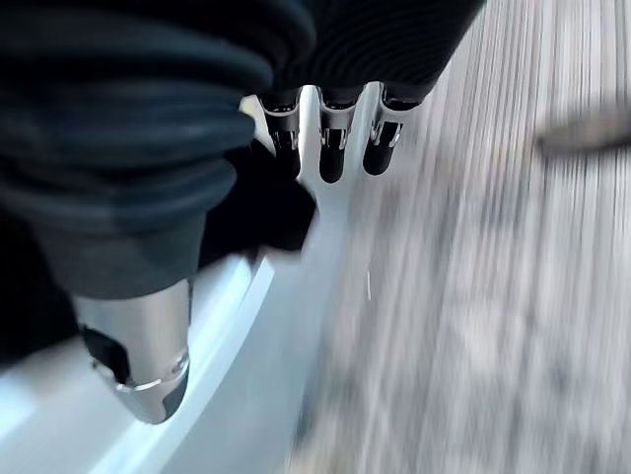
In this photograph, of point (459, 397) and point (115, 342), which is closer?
point (115, 342)

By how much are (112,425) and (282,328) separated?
0.495ft

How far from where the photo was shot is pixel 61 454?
5.28 inches

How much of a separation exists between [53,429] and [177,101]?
155 mm

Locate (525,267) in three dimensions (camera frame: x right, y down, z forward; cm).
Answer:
(23.9, 1.7, 32.8)

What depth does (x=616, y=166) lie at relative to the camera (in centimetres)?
31.3

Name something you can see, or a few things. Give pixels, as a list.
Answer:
- dark laundry [260,202]

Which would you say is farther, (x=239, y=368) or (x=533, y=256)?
(x=533, y=256)

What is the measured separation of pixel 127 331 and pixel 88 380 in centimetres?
10.4

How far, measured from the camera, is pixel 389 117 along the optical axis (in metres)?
0.138

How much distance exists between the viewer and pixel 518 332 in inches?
12.66

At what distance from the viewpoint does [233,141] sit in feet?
0.210

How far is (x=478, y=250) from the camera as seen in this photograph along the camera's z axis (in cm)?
34.6

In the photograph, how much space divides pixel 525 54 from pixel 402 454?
48.0cm

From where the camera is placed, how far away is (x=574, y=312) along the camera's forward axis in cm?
30.7

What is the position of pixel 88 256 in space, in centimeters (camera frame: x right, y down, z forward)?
(-3.7, 0.1, 5.4)

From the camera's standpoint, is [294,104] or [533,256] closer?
[294,104]

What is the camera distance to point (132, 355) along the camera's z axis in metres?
0.071
